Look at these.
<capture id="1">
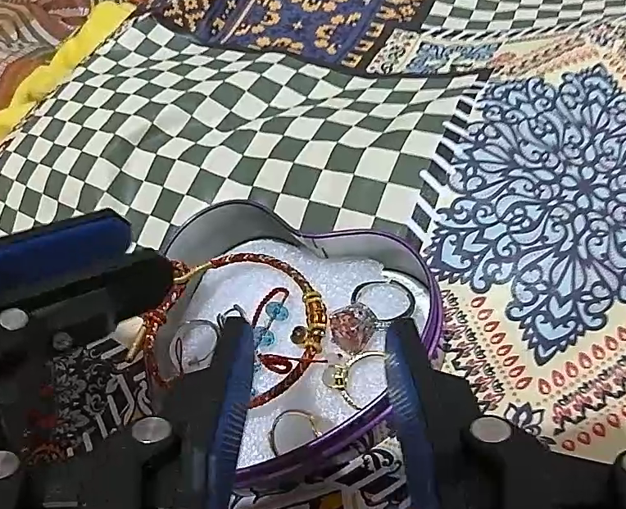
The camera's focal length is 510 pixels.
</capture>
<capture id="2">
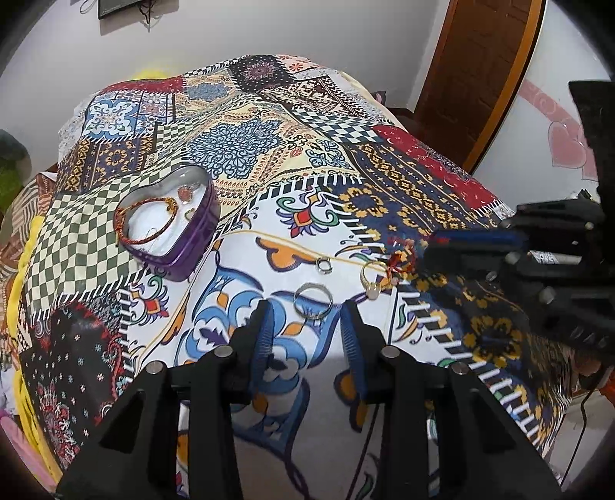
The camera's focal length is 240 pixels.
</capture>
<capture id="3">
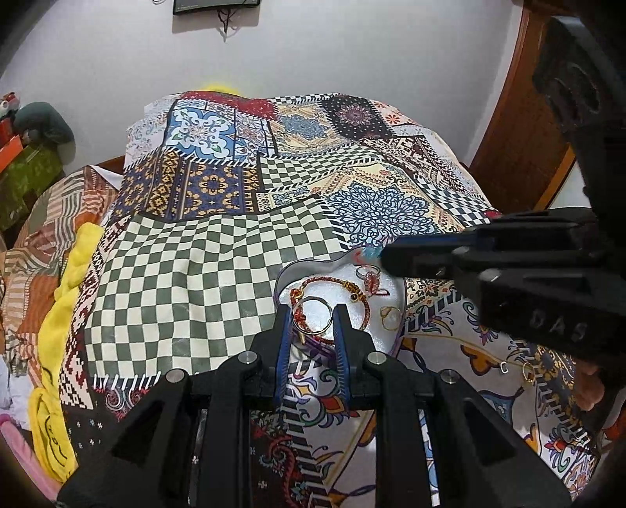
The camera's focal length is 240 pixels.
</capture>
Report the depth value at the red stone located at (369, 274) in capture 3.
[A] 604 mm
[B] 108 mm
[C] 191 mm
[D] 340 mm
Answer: [C]
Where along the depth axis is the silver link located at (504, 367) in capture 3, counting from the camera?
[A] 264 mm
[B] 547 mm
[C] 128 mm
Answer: [C]
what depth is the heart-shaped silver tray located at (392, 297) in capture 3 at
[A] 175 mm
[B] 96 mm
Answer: [A]
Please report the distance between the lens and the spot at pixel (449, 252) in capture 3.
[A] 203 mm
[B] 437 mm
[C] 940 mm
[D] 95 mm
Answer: [D]
